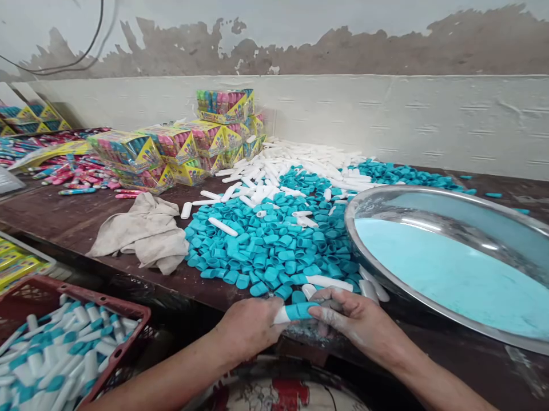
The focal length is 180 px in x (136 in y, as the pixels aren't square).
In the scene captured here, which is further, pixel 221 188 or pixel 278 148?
pixel 278 148

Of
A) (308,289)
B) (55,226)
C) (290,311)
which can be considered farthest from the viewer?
(55,226)

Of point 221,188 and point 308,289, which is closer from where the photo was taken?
point 308,289

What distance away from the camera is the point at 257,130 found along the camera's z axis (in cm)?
80.1

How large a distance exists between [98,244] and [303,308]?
1.576 ft

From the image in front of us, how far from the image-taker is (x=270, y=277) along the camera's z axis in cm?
33.5

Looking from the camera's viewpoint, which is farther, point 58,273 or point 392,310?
point 58,273

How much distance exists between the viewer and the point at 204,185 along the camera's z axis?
0.633 meters

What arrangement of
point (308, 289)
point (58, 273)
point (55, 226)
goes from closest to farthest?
point (308, 289)
point (55, 226)
point (58, 273)

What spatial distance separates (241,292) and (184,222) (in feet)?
0.934

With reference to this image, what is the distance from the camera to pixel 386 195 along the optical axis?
47.4cm

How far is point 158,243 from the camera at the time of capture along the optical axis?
1.144 feet

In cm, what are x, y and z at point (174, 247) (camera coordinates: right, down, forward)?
(-20.5, 11.6, 34.2)

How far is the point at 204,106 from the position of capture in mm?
598

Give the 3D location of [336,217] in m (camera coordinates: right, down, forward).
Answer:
(0.147, 0.041, 0.462)

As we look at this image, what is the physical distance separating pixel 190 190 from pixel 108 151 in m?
0.262

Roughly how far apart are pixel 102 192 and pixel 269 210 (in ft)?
2.005

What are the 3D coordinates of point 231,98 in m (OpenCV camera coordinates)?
(-0.137, -0.443, 0.547)

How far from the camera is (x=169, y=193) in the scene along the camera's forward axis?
575 millimetres

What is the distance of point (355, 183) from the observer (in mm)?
670

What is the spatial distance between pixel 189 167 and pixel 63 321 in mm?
774

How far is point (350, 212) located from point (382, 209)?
18.4 cm

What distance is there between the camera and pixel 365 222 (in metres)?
0.467
